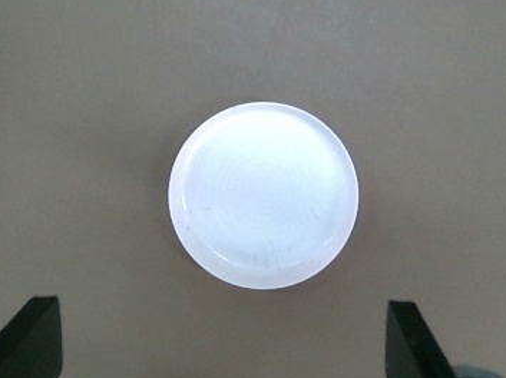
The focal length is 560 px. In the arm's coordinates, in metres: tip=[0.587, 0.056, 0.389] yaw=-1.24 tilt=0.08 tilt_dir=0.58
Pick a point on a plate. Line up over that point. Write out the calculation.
Plate: pixel (264, 181)
Going straight down, the gripper lands at: (259, 158)
Gap right in the image ≈ 0.005 m
Gap up in the image ≈ -0.023 m
Image right, in the arm's axes = (cos(yaw), sin(yaw)) = (cos(-1.24), sin(-1.24)) = (0.325, -0.946)
Image up, in the arm's axes = (-sin(yaw), cos(yaw)) = (0.946, 0.325)
Move = gap right × image right + gap up × image up = 0.005 × (0.325, -0.946) + (-0.023) × (0.946, 0.325) = (-0.020, -0.012) m
Goal = tip + move = (0.587, 0.056) + (-0.020, -0.012) = (0.567, 0.044) m
Distance to move = √((-0.020)² + (-0.012)²) = 0.023 m
Lined up before the move (within 0.02 m)? 0.023 ≥ 0.02, so no
